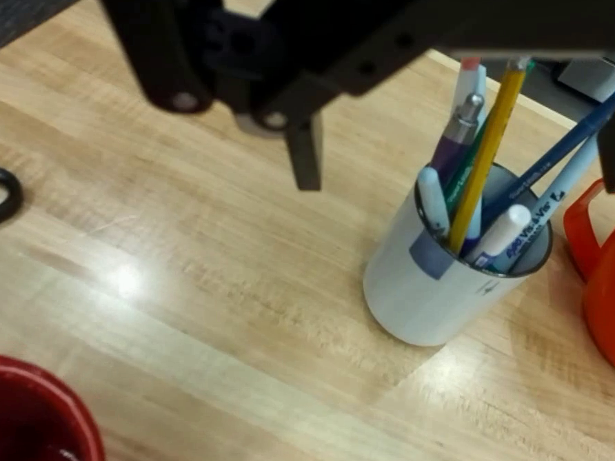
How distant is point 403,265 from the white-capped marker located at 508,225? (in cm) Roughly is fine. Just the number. 7
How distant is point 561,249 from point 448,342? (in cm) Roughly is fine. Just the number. 15
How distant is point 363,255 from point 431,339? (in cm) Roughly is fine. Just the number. 8
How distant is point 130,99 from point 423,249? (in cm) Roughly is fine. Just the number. 25
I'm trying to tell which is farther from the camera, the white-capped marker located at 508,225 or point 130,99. point 130,99
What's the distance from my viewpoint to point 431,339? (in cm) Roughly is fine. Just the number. 31
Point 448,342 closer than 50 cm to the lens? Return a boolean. true
